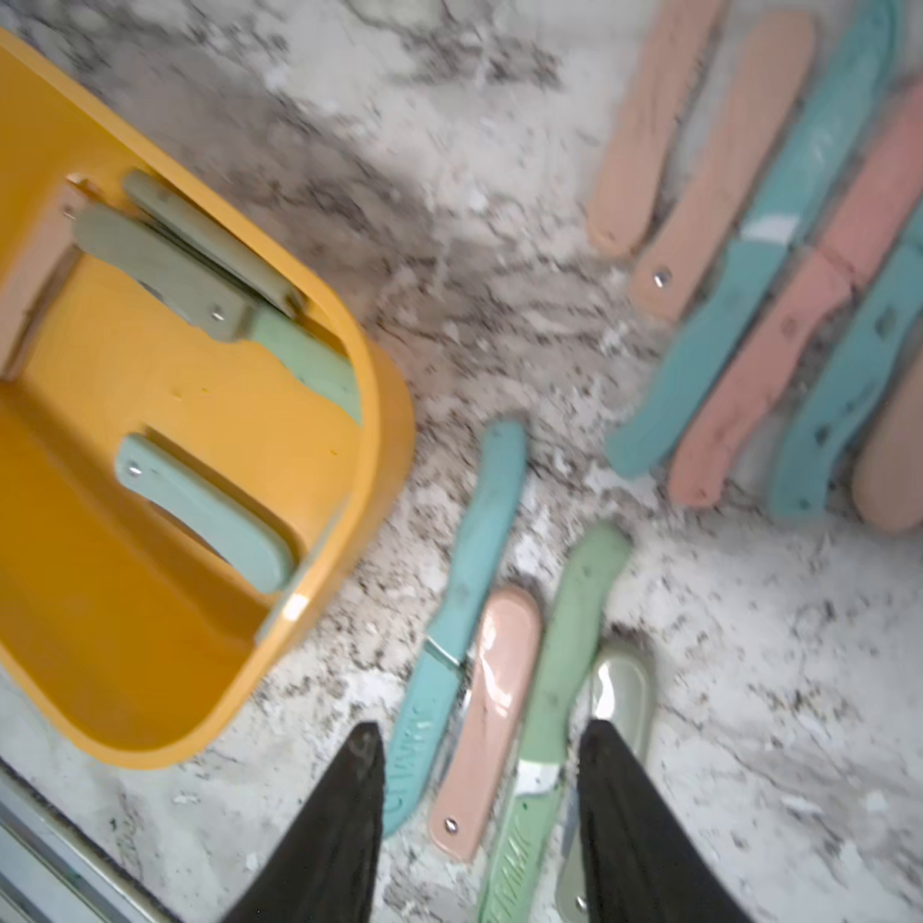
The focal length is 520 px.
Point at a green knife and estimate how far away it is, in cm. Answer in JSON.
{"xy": [599, 555], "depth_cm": 18.3}
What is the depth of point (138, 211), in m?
0.233
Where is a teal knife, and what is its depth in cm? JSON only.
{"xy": [841, 107], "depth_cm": 16.3}
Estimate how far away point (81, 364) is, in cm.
24.4
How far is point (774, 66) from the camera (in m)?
0.169
